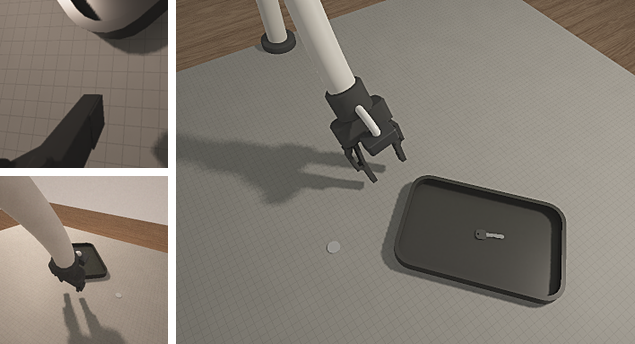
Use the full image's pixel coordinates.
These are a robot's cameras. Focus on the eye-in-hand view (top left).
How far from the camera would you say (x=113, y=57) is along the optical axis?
0.153m

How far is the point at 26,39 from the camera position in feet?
0.648

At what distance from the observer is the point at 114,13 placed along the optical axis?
15.1 cm

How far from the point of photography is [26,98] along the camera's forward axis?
19.3 centimetres

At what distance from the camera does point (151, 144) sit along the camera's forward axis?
0.451ft

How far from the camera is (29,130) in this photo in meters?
0.190
